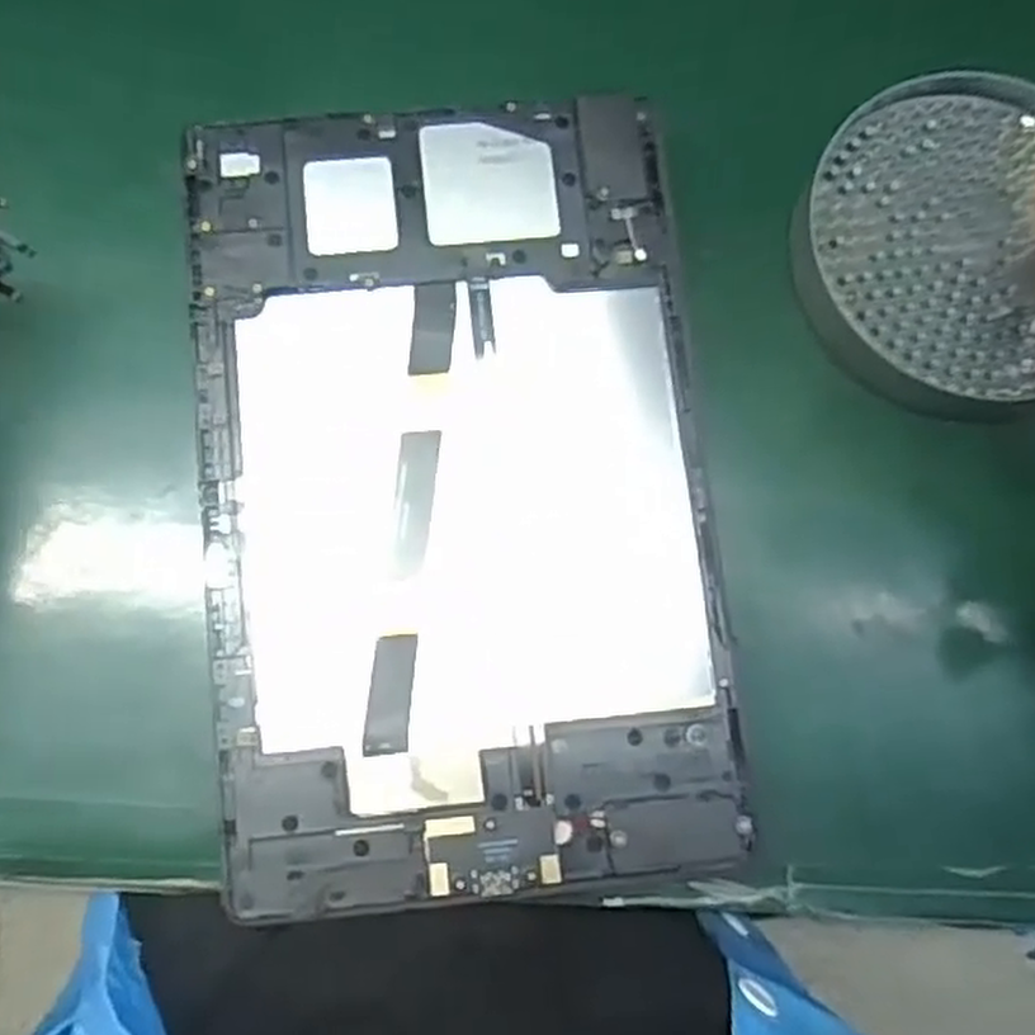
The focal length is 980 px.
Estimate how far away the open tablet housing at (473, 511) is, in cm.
29.4
